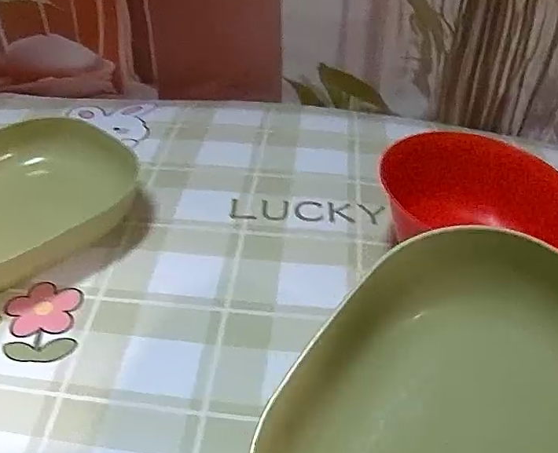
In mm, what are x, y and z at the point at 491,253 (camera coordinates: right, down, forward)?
(70, 7, 186)

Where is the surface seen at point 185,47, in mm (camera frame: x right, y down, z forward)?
(-78, -157, 488)

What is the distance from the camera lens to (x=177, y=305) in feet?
0.931

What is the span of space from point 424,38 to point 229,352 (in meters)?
0.331

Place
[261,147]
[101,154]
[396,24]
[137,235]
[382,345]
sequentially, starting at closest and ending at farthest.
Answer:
[382,345]
[137,235]
[101,154]
[261,147]
[396,24]

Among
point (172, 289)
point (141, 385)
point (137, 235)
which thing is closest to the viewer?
point (141, 385)

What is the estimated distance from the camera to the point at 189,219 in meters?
0.339

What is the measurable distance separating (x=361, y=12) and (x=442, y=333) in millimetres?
344

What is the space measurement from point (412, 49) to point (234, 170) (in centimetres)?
20.5

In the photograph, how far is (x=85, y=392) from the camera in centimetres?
23.9

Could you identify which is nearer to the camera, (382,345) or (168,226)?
(382,345)

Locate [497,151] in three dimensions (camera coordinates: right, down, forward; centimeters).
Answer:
(12.9, -4.9, 33.5)

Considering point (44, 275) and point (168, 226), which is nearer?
point (44, 275)

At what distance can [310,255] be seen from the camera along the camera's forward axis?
0.318 m

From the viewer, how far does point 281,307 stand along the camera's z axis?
0.285m

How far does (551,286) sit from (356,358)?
0.072 metres

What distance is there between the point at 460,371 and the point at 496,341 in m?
0.017

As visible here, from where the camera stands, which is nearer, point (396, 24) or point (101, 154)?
point (101, 154)

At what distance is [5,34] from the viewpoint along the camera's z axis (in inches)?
18.23

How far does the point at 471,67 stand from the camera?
1.568 ft

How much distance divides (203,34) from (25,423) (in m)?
0.357

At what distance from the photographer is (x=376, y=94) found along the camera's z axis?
51.0 centimetres

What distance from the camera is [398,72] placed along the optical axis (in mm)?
493
